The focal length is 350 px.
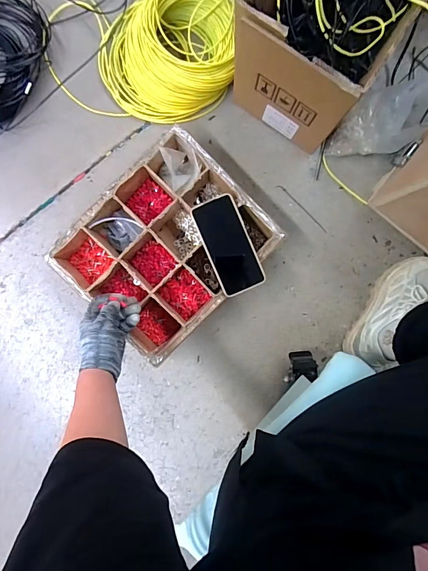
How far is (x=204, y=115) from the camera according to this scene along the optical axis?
707 millimetres

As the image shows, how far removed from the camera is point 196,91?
2.166ft

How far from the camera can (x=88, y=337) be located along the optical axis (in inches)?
20.57

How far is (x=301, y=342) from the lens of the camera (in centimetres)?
72.2

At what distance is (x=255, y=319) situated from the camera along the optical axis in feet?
2.384

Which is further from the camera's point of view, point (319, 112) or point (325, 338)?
point (325, 338)

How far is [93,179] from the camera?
709 millimetres

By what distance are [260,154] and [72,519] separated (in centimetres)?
66.0

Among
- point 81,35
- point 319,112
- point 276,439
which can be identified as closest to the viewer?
point 276,439

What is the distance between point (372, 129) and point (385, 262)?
254mm

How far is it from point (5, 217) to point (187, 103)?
1.383 ft

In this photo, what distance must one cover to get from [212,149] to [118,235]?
0.832ft

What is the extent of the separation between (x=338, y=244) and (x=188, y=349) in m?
0.371

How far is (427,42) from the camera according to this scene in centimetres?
70.8

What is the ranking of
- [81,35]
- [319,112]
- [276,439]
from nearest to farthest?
1. [276,439]
2. [319,112]
3. [81,35]

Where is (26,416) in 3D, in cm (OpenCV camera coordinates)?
(-38.1, 26.5, 72.0)

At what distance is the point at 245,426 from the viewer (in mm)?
722

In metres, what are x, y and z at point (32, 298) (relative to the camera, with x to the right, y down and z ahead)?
(-0.364, 0.026, 0.712)

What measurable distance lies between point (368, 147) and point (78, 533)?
2.393ft

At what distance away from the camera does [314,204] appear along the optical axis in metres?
0.717

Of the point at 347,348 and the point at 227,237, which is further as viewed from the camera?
the point at 347,348

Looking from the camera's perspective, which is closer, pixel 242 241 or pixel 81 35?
pixel 242 241

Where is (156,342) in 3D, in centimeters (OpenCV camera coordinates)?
(-11.0, 10.9, 68.0)
